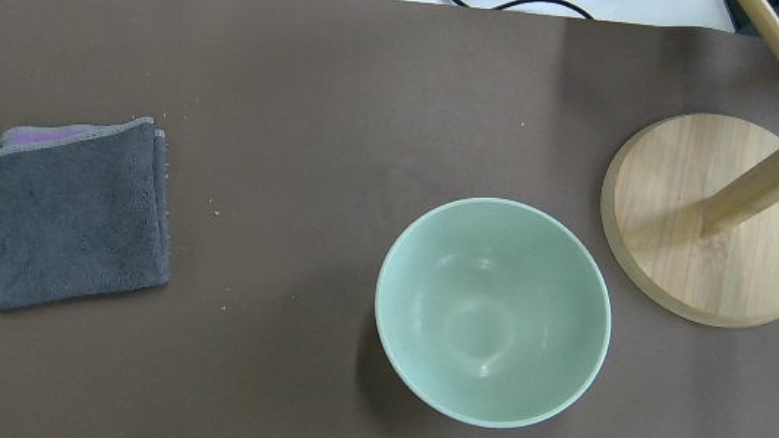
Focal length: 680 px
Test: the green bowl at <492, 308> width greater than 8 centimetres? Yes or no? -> Yes.
